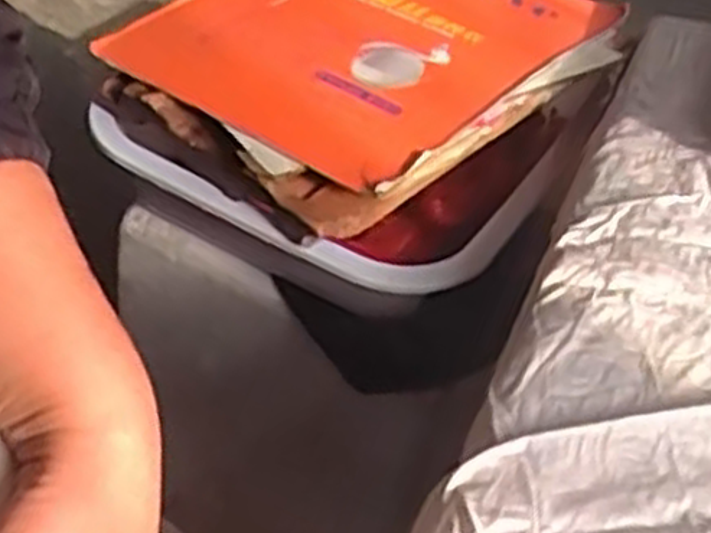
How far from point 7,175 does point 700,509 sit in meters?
0.293

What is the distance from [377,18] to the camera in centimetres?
70.7

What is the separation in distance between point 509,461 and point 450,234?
0.288m

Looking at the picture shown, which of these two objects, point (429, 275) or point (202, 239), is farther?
point (202, 239)

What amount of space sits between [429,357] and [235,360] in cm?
14.5

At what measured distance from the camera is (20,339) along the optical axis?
0.334 m

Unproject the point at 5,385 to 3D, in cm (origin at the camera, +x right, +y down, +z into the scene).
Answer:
(-11.6, 3.9, 33.8)

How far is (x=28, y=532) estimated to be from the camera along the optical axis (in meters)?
0.301

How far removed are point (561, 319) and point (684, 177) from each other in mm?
144

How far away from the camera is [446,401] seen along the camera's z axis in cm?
64.2

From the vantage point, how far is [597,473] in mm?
422

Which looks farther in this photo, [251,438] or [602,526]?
[251,438]

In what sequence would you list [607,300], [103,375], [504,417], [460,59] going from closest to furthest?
1. [103,375]
2. [504,417]
3. [607,300]
4. [460,59]

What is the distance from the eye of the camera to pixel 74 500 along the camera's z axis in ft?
1.022

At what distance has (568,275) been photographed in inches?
20.27

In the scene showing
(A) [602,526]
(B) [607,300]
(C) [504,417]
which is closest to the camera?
(A) [602,526]

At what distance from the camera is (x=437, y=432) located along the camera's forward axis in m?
0.647

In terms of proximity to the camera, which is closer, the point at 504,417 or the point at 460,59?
the point at 504,417

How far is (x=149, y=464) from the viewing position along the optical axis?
0.334 metres

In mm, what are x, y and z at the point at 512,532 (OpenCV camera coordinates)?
(59, 101, 402)

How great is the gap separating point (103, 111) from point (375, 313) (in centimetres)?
21.8

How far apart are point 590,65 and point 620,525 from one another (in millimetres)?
390

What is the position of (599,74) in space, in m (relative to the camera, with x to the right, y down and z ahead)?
(0.168, -0.133, 0.709)
